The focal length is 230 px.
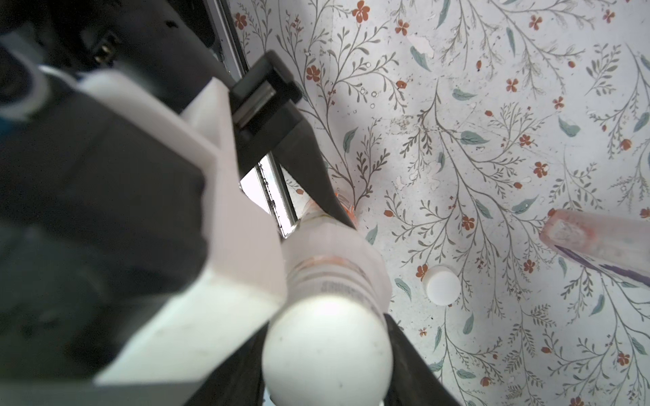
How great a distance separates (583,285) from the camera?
10.47 inches

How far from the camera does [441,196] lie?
0.258m

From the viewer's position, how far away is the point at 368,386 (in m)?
0.071

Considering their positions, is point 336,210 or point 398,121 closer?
point 336,210

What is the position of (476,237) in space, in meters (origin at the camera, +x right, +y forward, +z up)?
(0.179, 0.263, -0.042)

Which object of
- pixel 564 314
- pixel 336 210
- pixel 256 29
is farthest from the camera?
pixel 564 314

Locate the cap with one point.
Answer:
(326, 351)

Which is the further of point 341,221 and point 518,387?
point 518,387

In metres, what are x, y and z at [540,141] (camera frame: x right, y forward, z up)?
(0.242, 0.251, 0.059)

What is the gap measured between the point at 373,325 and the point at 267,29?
28.0 cm

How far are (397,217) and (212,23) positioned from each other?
0.281 meters

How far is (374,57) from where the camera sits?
0.245 meters

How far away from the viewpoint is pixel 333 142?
255 mm

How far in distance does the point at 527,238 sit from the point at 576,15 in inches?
8.87

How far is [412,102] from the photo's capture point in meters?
0.249

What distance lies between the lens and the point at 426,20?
241mm

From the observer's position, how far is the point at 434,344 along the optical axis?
0.276m

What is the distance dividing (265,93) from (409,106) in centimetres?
20.2
